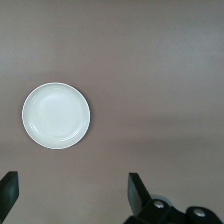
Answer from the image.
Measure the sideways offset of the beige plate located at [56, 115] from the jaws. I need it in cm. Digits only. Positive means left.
7.7
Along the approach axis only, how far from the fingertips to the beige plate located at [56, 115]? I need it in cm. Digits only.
40.3
